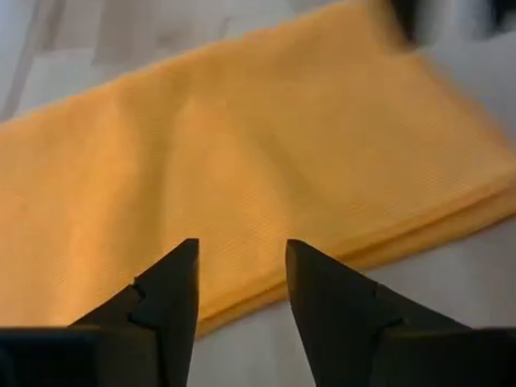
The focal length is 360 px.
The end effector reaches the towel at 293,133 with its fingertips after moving 3 centimeters right, 2 centimeters up and 9 centimeters forward.
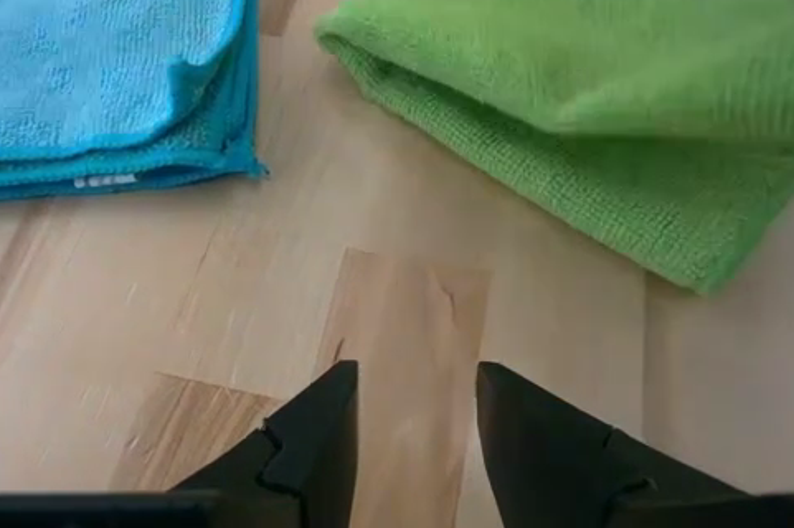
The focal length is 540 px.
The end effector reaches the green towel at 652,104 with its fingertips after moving 5 centimeters right, 5 centimeters up and 3 centimeters forward.
